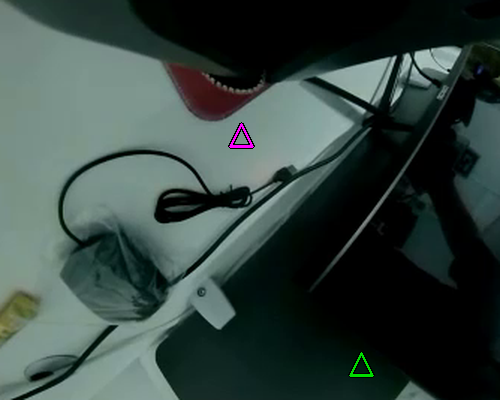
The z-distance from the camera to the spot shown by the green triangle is 20 cm.
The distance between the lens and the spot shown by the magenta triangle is 20 cm.
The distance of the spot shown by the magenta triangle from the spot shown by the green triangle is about 26 cm.
